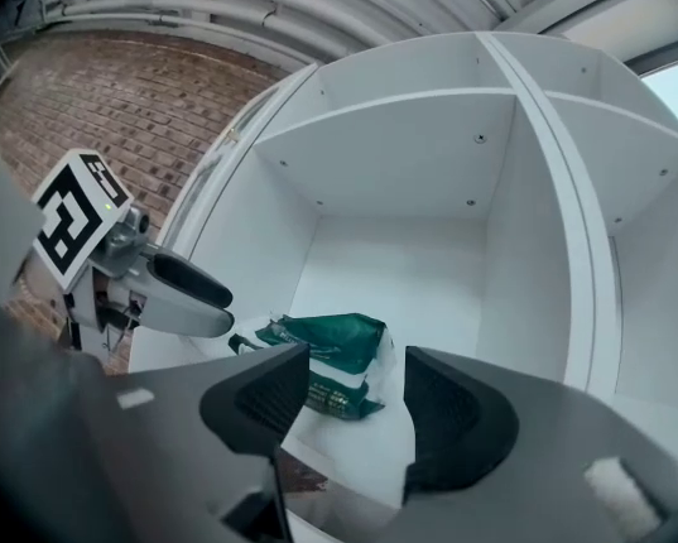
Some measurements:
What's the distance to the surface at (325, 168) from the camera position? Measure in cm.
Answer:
I'd estimate 29.7 cm.
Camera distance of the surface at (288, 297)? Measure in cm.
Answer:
The surface at (288, 297) sits about 43.0 cm away.
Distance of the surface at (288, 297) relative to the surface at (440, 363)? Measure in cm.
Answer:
It comes to 39.4 cm.
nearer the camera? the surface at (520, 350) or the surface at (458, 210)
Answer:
The surface at (520, 350) is the nearer one.
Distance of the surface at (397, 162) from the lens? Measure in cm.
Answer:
About 23.6 cm from the camera.
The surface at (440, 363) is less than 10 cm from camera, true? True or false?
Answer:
true
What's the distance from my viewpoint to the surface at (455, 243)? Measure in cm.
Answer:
Somewhere near 30.2 cm.
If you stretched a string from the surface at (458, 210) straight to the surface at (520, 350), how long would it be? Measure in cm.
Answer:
Somewhere around 26.1 cm.
